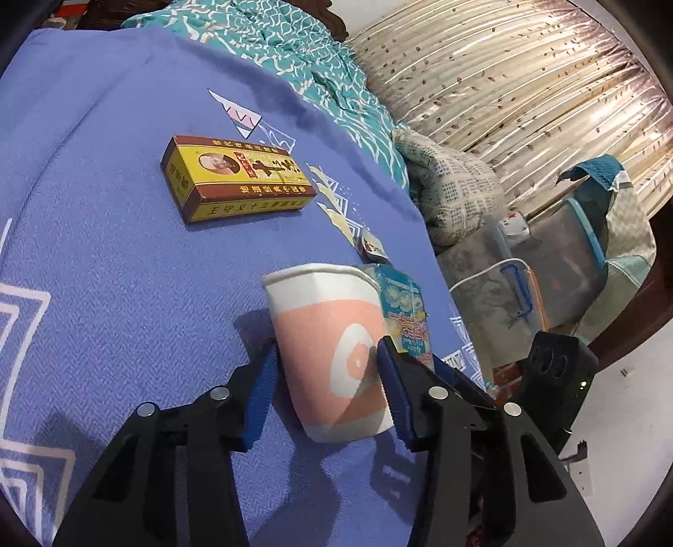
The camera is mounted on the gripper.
The actual distance between the flat yellow-and-brown cardboard box at column 236, row 185 and the blue printed plastic wrapper at column 404, row 307 is close to 147 millimeters.
In this image, the depth of the blue printed plastic wrapper is roughly 191 millimeters.
The span of the pink-and-white paper cup from edge to edge is 46 millimeters.
